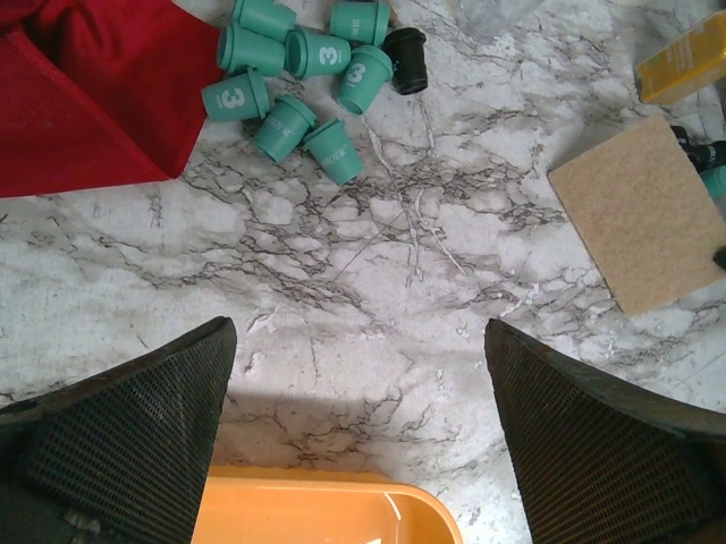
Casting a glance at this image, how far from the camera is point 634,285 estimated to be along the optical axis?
394mm

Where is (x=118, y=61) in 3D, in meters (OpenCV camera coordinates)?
(-0.170, -0.147, 0.305)

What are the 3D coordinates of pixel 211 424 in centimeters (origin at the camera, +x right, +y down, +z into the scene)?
(-4.4, 4.4, 12.9)

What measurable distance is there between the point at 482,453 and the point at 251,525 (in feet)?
0.59

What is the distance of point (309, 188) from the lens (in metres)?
0.34

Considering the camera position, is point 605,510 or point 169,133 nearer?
point 605,510

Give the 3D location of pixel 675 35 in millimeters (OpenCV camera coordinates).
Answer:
(327, -249, 460)

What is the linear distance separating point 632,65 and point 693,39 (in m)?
0.06

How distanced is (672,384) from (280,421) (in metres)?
0.36

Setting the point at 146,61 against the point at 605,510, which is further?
the point at 146,61

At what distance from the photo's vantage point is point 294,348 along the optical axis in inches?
12.57

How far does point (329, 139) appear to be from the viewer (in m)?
0.31

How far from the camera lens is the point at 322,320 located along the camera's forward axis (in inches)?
12.88

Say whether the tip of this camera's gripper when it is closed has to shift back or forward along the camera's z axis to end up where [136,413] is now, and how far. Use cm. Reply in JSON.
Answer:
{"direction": "back", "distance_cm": 6.2}

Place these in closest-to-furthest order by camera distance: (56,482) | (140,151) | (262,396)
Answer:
(56,482) < (140,151) < (262,396)

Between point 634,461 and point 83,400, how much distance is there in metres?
0.09

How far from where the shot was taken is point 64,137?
0.26 m

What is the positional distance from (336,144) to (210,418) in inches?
9.07

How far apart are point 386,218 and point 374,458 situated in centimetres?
18.1

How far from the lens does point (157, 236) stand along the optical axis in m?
0.30

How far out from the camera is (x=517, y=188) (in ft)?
1.27

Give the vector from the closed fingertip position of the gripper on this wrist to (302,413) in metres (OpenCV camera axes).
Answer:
(-0.037, 0.081, 0.166)

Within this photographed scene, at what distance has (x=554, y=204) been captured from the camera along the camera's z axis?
15.51 inches

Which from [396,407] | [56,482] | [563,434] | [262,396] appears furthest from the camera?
[396,407]

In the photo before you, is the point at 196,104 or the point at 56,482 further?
the point at 196,104

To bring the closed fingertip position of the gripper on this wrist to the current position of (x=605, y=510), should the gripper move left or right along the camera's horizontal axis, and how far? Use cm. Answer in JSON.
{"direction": "right", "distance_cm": 4.8}

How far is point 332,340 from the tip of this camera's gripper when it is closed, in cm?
18.1
